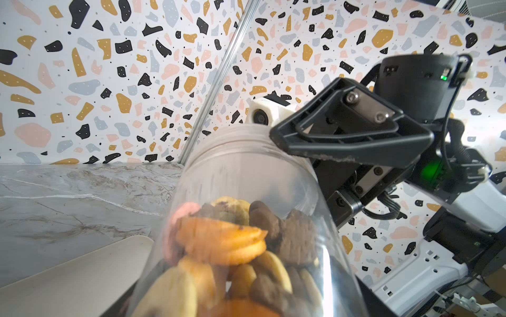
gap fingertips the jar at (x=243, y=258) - 4.6 centimetres.
